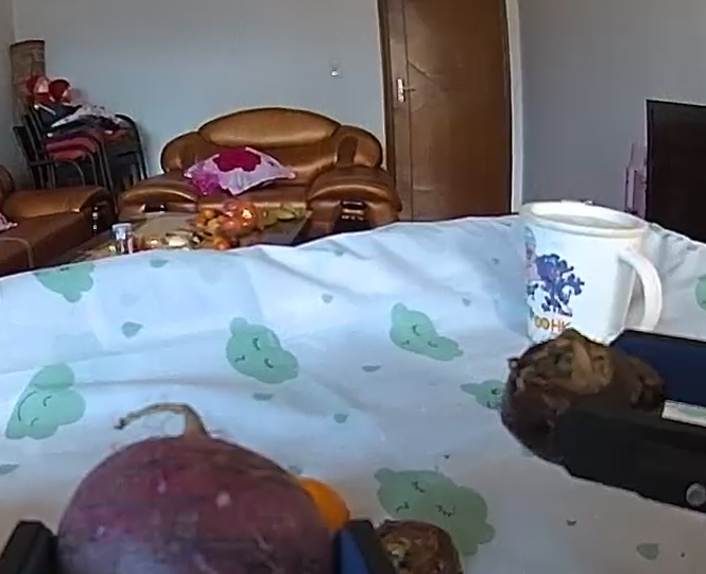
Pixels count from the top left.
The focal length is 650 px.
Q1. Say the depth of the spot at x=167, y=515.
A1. Depth: 9.2 cm.

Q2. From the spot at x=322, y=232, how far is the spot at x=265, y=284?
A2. 281.8 cm or so.

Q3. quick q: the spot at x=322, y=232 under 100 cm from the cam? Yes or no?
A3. No.

